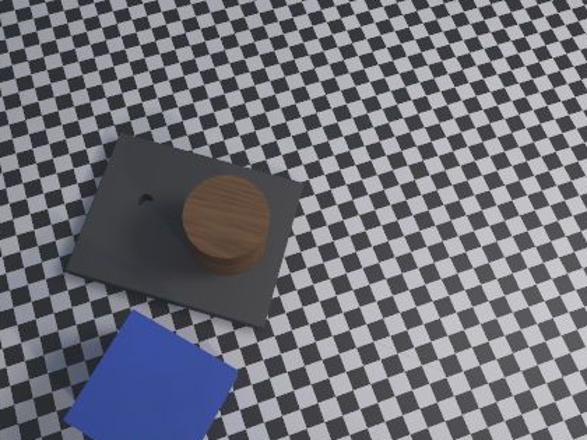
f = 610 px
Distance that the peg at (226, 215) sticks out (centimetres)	3.2
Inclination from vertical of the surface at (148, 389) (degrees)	90
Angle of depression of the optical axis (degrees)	71
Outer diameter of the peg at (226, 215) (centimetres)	3.5
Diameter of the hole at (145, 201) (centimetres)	0.7
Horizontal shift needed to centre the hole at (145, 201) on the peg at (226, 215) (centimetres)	4.2
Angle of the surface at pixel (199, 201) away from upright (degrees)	90
